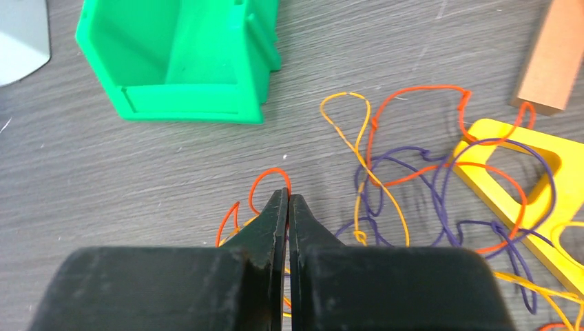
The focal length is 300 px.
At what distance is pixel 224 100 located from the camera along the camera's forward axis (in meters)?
0.203

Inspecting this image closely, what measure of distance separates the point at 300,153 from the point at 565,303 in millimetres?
185

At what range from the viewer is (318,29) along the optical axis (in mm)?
243

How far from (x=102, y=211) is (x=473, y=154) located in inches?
11.62

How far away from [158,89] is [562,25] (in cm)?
27.2

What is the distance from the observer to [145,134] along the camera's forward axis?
0.265 meters

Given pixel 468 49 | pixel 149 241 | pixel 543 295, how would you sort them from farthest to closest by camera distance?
pixel 149 241 > pixel 468 49 > pixel 543 295

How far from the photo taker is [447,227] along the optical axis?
19.0 centimetres

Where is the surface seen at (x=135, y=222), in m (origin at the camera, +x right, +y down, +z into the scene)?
(-0.134, 0.047, 0.251)

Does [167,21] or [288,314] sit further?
[167,21]

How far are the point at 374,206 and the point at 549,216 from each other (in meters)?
0.097

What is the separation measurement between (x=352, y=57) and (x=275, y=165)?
103mm

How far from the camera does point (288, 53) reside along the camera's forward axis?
24.6cm

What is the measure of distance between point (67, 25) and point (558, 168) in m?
0.451

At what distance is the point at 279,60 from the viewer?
0.234m

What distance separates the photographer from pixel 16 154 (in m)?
0.299

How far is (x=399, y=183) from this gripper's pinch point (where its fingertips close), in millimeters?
95

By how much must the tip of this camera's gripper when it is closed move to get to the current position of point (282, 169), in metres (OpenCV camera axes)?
(-0.005, -0.014, 0.078)

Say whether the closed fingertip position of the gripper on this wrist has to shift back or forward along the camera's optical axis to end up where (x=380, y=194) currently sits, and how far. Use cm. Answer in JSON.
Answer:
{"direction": "forward", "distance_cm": 5.7}

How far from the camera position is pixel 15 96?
12.40 inches

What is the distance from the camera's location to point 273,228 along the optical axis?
3.80 inches

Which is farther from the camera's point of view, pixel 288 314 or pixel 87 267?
pixel 288 314

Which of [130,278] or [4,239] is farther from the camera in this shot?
[4,239]

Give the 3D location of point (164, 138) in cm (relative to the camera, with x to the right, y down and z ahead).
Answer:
(-11.3, -2.4, 25.9)

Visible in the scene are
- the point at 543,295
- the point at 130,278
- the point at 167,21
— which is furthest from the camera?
the point at 167,21

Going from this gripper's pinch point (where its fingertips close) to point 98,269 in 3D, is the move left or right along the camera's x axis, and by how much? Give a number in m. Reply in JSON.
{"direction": "left", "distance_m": 0.019}

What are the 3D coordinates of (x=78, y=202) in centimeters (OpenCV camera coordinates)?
(-19.6, 3.3, 26.9)
